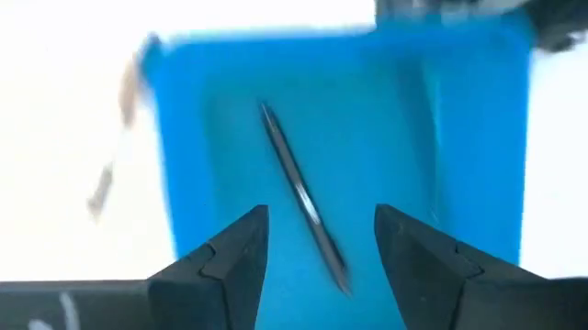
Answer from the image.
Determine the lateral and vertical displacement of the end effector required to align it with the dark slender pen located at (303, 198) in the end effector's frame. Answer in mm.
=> left 5 / down 36
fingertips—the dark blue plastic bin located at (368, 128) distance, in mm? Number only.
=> 120
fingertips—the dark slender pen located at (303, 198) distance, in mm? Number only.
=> 99
